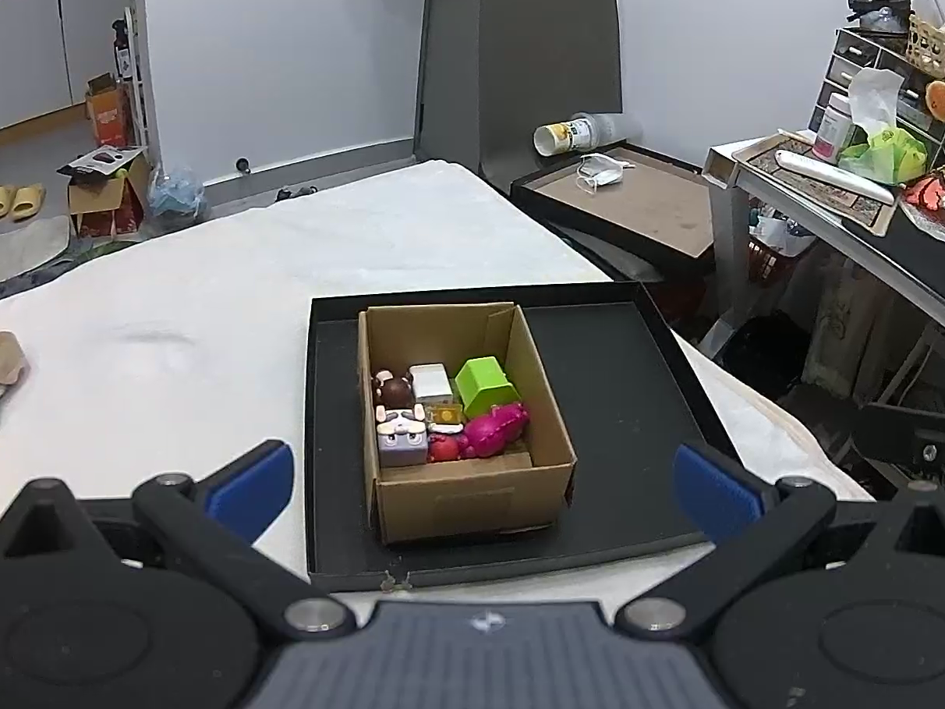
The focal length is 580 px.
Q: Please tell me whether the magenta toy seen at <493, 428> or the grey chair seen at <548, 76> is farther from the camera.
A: grey chair
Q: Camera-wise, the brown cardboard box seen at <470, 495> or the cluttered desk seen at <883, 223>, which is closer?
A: brown cardboard box
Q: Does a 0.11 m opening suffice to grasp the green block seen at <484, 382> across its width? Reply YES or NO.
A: YES
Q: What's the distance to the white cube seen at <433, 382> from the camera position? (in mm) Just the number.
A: 566
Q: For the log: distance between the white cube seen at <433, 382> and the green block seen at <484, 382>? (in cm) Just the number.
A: 6.1
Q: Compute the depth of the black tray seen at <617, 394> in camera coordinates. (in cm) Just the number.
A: 62.0
